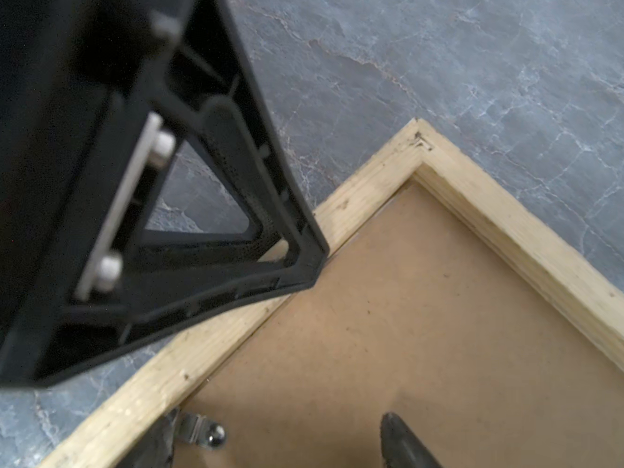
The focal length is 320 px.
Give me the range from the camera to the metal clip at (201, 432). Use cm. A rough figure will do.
About 10cm.
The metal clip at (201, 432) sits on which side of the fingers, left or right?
Left.
